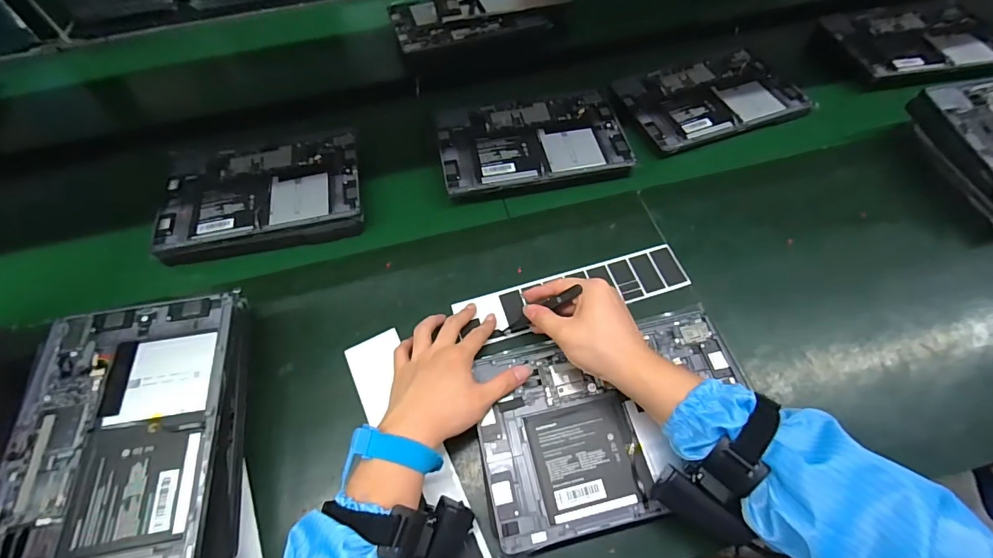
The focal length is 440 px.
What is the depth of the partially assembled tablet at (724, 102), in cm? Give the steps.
Endpoints: (611, 85), (812, 107)
Real size ~ 29.8 cm
Size in pixels = sqrt((812 - 611)**2 + (107 - 85)**2) = 202 px
Distance = focal length * real size / size in pixels = 440 * 29.8 / 202 = 64.9 cm
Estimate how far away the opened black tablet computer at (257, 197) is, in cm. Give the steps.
Endpoints: (156, 213), (360, 184)
Real size ~ 27.3 cm
Size in pixels = sqrt((360 - 156)**2 + (213 - 184)**2) = 206 px
Distance = focal length * real size / size in pixels = 440 * 27.3 / 206 = 58.3 cm
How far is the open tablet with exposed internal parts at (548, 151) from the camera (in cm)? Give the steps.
Endpoints: (439, 158), (623, 131)
Real size ~ 25.7 cm
Size in pixels = sqrt((623 - 439)**2 + (158 - 131)**2) = 186 px
Distance = focal length * real size / size in pixels = 440 * 25.7 / 186 = 60.8 cm
